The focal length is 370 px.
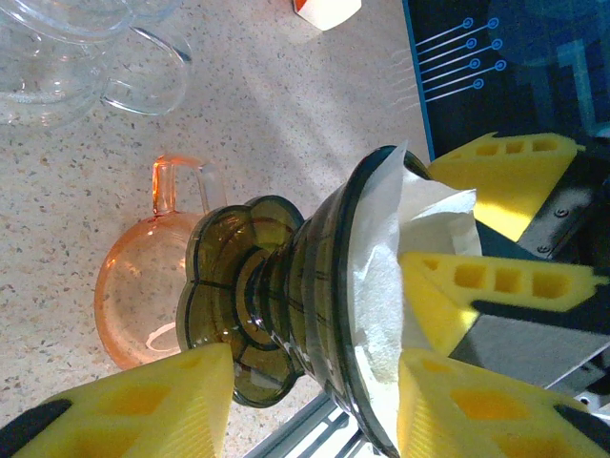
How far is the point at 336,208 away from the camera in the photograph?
104 millimetres

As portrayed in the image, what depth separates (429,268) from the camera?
0.429 ft

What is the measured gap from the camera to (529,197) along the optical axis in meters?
0.175

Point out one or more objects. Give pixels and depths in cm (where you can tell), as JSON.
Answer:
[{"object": "orange cup", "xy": [143, 286], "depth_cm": 21.7}, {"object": "olive glass dripper", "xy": [286, 277]}]

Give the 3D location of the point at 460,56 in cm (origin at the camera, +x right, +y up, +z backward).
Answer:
(28.4, 31.3, -67.0)

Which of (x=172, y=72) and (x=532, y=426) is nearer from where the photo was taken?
(x=532, y=426)

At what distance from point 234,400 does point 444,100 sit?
2.265 feet

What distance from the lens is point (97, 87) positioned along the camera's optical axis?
215mm

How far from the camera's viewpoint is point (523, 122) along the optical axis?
62.4 cm

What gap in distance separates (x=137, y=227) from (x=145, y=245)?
0.012 meters

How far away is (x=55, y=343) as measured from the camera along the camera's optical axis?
0.600ft

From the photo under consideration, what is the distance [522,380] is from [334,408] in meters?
0.263

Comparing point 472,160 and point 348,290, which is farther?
point 472,160

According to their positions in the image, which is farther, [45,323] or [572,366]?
[45,323]

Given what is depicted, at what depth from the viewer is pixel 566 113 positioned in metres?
0.588

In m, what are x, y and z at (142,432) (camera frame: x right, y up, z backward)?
(-0.024, -0.030, -0.054)

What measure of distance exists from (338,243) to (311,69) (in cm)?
34.9

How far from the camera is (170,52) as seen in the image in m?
0.259
